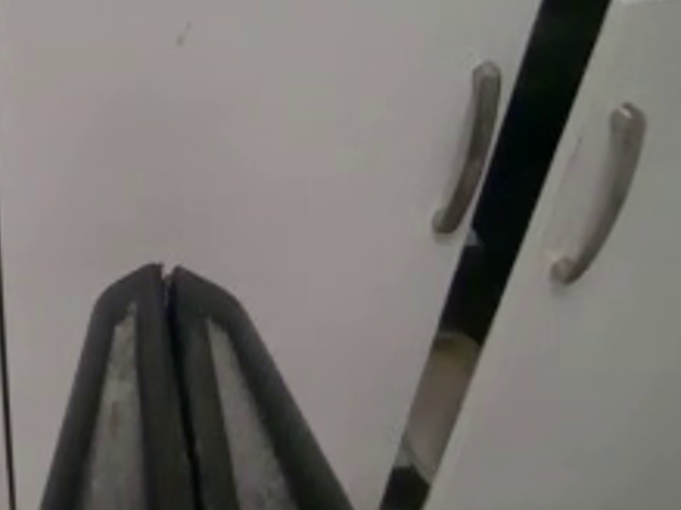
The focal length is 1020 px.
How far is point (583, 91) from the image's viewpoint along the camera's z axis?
52.9cm

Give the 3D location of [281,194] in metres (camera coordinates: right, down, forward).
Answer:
(-0.030, -0.029, 0.507)

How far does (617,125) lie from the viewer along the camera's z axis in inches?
20.96

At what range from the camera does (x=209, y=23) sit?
439mm

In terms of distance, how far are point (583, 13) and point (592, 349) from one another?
0.688 ft

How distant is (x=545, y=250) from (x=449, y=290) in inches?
2.20

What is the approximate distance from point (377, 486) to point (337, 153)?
256 mm

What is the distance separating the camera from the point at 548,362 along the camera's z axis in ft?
2.107

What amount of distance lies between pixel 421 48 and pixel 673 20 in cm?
11.5

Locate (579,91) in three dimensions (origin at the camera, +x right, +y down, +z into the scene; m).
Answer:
(0.106, -0.075, 0.529)

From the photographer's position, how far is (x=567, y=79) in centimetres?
54.1

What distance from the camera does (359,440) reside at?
25.43 inches

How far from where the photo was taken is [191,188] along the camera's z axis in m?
0.486

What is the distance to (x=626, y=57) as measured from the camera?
0.520 metres

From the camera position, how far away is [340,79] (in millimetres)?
478

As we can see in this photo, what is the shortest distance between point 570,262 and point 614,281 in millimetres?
41

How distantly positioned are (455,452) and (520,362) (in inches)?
2.94

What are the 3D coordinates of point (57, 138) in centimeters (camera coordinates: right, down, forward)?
(-12.4, -5.3, 44.5)
